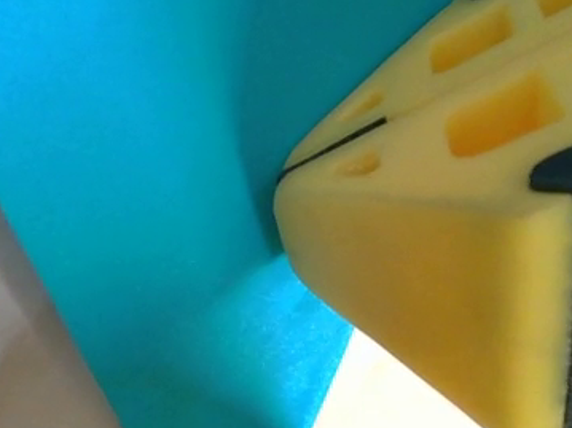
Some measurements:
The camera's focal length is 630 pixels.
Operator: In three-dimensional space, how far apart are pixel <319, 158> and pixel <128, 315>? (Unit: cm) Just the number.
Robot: 2.9
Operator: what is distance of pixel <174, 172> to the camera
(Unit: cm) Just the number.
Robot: 7.3
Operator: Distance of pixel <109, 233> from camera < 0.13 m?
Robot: yes
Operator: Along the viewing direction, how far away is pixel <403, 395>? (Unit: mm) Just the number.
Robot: 111
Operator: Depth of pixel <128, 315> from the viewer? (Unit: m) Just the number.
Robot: 0.073
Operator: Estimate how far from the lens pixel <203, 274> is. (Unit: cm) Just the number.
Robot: 7.8
